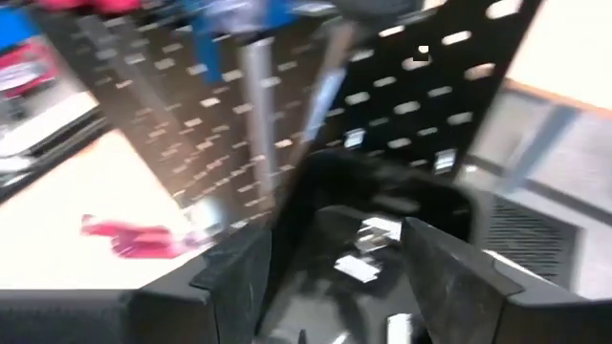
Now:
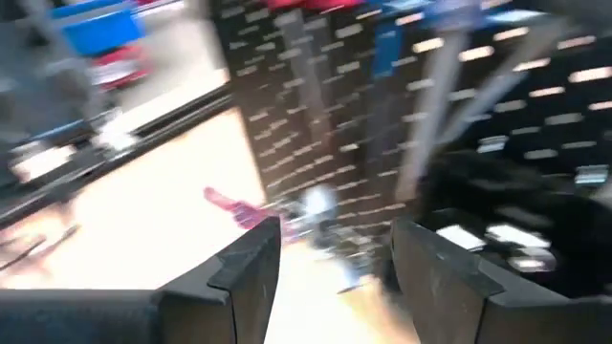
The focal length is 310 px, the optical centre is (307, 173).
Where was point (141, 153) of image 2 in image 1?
[40, 174]
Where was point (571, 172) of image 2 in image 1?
[428, 158]
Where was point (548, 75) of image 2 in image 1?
[374, 66]
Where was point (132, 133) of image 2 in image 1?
[26, 153]
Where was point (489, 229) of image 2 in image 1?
[364, 222]
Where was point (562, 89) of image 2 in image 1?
[393, 79]
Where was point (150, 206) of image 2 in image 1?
[58, 234]
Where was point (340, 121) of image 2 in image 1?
[213, 126]
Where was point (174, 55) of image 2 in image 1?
hidden
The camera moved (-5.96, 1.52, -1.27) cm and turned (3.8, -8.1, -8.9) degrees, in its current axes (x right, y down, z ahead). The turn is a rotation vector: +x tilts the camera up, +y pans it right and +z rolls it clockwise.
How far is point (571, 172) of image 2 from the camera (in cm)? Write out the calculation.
Same point in image 1: (428, 158)
Lens distortion: small
With the camera's turn undone = (428, 158) rotated by (-3.8, 8.1, 8.9) degrees = (481, 202)
Disparity in x = 481 - 571 = -90 px
Pixels from centre = 481 - 307 = 174 px
Depth = (focal length × move right - pixels from centre × move ahead) / disparity = (310 × (-5.96) - 174 × (-1.27)) / (-90) = (-1847.6 - (-220.98)) / (-90) = -1626.62 / (-90) = 18.1 cm
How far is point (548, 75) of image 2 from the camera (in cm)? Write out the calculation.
Same point in image 1: (374, 66)
Lens distortion: small
With the camera's turn undone = (374, 66) rotated by (-3.8, 8.1, 8.9) degrees = (435, 100)
Disparity in x = 435 - 548 = -113 px
Pixels from centre = 435 - 307 = 128 px
Depth = (focal length × move right - pixels from centre × move ahead) / disparity = (310 × (-5.96) - 128 × (-1.27)) / (-113) = (-1847.6 - (-162.56)) / (-113) = -1685.04 / (-113) = 14.9 cm
